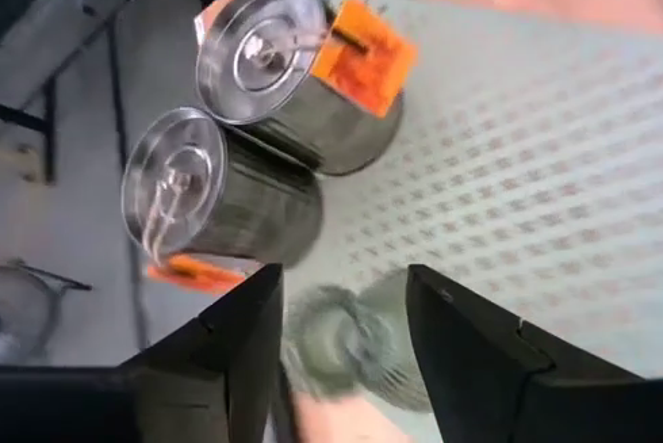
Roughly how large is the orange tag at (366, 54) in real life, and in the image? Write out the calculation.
True size ~ 3.6 cm
Edge pixels: (342, 95), (385, 23)
Size in the image = sqrt((385 - 342)**2 + (95 - 23)**2) = 84 px
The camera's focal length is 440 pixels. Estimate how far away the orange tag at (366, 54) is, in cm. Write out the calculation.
Distance from the camera = focal length * true size / size in the image = 440 * 3.6 / 84 = 18.9 cm
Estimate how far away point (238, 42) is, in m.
0.21
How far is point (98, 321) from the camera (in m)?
1.99
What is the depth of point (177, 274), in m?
0.22
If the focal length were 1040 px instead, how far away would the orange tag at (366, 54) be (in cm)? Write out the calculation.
Distance from the camera = focal length * true size / size in the image = 1040 * 3.6 / 84 = 44.6 cm
